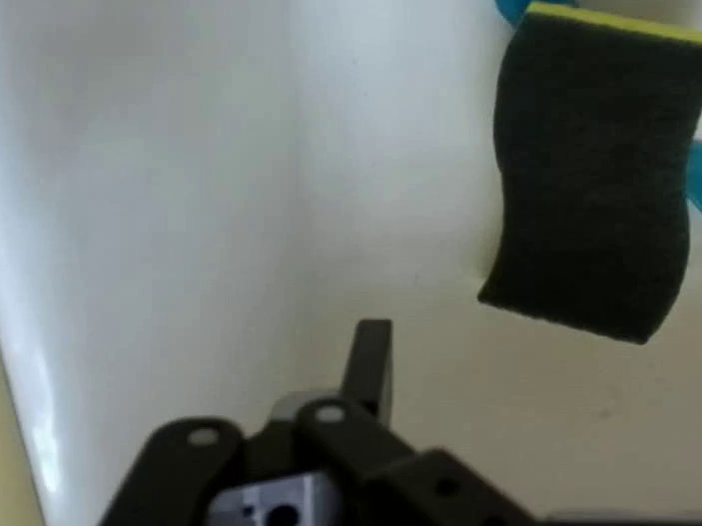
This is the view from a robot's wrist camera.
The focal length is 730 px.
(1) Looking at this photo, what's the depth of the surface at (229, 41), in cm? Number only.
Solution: 23.5
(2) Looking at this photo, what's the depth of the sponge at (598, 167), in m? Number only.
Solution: 0.232
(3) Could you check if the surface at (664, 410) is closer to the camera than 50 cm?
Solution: yes
